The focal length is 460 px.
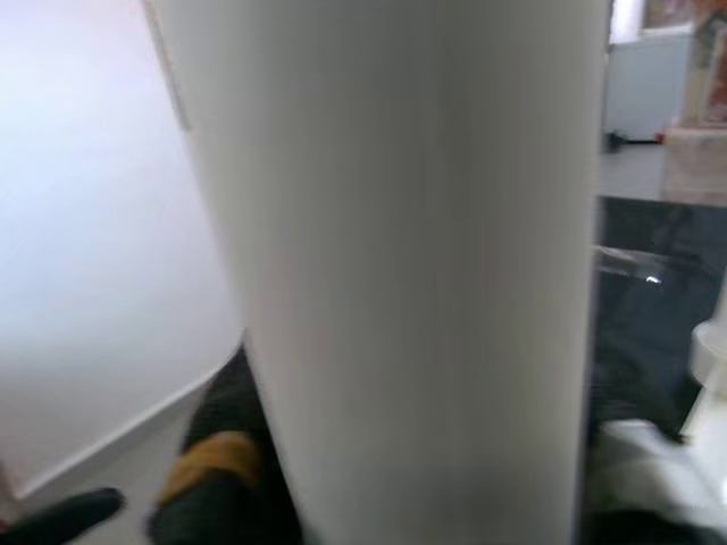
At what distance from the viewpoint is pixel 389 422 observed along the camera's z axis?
66 mm

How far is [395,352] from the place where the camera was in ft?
0.202

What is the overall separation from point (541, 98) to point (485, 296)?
0.091ft

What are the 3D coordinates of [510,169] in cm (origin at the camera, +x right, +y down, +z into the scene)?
(1.8, -1.2, 5.7)

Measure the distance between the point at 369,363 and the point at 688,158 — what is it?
112.7cm

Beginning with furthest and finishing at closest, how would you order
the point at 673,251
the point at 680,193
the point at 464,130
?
1. the point at 680,193
2. the point at 673,251
3. the point at 464,130

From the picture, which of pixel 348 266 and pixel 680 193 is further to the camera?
pixel 680 193

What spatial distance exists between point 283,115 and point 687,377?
40.1 cm

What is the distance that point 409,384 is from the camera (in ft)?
0.208

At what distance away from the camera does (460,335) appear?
60 mm

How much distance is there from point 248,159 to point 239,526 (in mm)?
56

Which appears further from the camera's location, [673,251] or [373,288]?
[673,251]

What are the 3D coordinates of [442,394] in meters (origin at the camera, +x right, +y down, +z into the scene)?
(0.010, 0.017, 0.064)

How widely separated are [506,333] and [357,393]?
22 mm

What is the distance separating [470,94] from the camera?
0.182 feet

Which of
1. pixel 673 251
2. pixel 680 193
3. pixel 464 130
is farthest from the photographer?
pixel 680 193

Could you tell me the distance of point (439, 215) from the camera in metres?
0.056

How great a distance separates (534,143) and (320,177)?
30 millimetres

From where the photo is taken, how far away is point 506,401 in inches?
2.55

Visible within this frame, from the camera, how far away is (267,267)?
0.063m

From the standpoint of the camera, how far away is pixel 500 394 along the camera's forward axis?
0.211ft

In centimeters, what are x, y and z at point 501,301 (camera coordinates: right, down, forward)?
(1.7, 0.4, 5.9)

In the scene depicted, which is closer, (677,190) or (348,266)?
(348,266)
